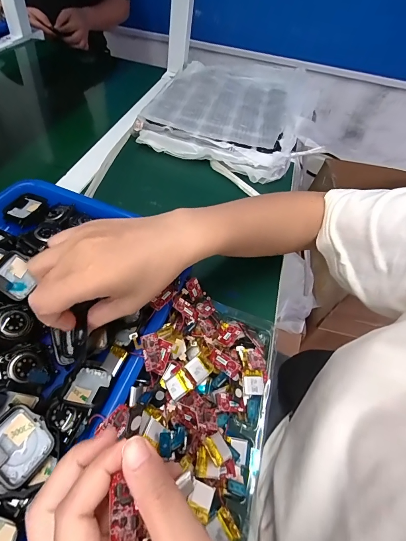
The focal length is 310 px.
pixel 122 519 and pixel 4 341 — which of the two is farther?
pixel 4 341

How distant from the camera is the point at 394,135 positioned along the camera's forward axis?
1.025 meters

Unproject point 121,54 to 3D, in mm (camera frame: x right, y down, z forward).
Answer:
(-307, -816, 1061)

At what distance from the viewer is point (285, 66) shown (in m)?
0.885

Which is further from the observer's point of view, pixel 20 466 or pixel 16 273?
pixel 16 273

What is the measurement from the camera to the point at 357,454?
0.817ft

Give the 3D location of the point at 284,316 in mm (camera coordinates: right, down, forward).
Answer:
(207, 113, 830)

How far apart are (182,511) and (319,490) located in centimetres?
16.5

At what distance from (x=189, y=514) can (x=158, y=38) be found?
1197mm

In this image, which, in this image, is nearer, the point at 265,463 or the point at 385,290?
the point at 385,290

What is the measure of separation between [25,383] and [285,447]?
0.250 metres

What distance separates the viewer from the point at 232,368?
28.7cm

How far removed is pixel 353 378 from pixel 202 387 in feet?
0.401

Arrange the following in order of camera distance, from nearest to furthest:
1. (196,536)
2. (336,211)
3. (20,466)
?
(196,536) < (20,466) < (336,211)

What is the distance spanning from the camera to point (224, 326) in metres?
0.308

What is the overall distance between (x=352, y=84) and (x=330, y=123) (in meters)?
0.142

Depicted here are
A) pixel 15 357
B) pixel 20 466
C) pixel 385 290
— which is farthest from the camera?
pixel 385 290

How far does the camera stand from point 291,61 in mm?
863

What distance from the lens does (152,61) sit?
105.2cm

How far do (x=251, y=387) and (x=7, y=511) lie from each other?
0.193 meters

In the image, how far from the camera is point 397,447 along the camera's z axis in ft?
0.738

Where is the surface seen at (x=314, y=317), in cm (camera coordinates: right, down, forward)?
(27.8, 11.3, 81.7)

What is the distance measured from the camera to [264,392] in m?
0.291
